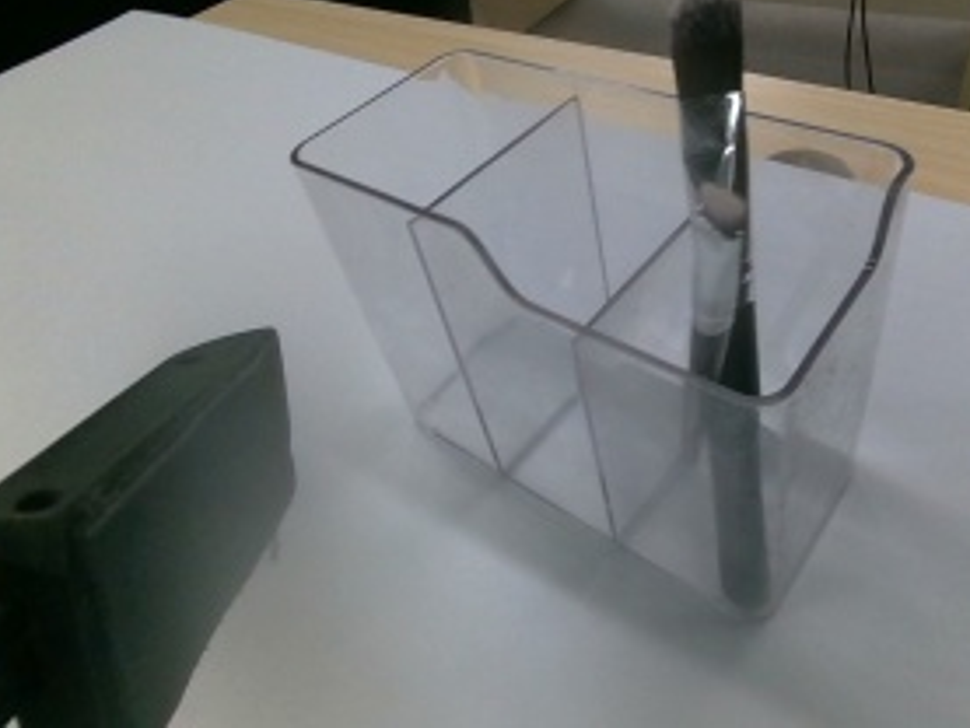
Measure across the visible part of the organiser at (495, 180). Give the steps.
Physical span ≈ 10.9 cm
Edges: (534, 490), (622, 90)
Span in pixels = √((622 - 534)² + (490 - 90)²) = 410 px
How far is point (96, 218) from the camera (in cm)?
36.9
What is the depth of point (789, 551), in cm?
17.1
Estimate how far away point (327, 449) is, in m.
0.244
